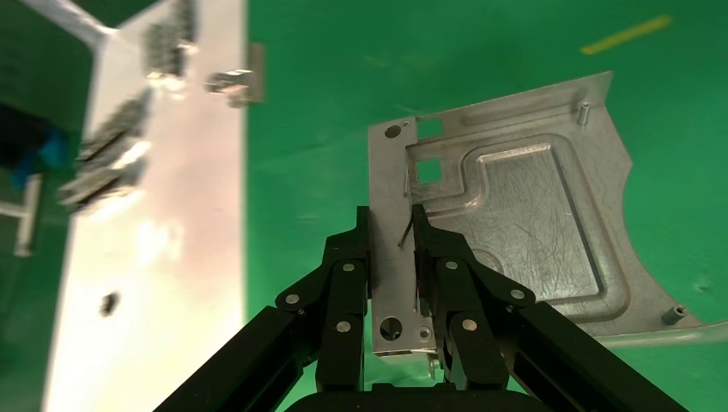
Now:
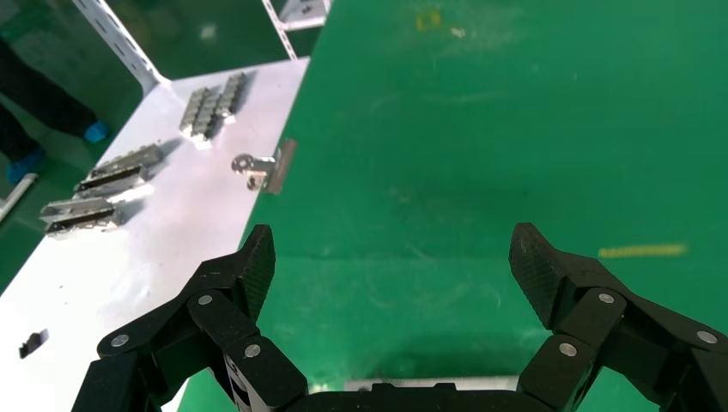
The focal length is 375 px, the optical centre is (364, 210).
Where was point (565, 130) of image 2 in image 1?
out of view
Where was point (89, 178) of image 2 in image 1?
[83, 152]
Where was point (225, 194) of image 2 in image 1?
[214, 122]
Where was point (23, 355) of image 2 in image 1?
[107, 314]
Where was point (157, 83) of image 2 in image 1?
[102, 36]
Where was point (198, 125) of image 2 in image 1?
[163, 66]
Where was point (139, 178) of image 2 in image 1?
[130, 138]
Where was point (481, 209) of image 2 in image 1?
[457, 47]
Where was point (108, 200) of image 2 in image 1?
[113, 168]
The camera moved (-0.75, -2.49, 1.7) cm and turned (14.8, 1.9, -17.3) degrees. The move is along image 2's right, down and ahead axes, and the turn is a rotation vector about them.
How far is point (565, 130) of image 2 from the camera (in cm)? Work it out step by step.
In image 1: out of view, so can't triangulate
Depth: about 35.0 cm
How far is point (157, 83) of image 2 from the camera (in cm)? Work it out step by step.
In image 1: (102, 36)
Lens distortion: small
With the camera's turn undone = (102, 36) rotated by (-14.8, -1.9, 17.3) degrees = (156, 76)
Shift in y = 76 - 83 = -7 px, too small to triangulate
Depth: about 89.6 cm
